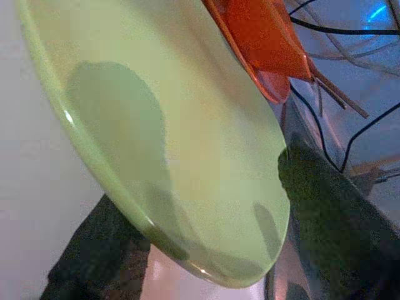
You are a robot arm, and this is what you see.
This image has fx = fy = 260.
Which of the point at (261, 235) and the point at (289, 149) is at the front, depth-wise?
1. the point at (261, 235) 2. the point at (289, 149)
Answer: 2. the point at (289, 149)
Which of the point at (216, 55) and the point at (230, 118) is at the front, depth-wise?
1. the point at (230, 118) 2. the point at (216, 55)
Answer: 1. the point at (230, 118)
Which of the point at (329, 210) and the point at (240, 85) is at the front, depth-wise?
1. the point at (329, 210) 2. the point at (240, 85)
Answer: 1. the point at (329, 210)
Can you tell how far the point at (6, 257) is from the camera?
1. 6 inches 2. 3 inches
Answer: 2. 3 inches
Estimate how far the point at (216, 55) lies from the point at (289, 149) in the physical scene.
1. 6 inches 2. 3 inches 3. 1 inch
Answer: 1. 6 inches
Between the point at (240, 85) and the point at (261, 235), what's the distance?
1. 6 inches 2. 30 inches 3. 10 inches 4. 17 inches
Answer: 1. 6 inches
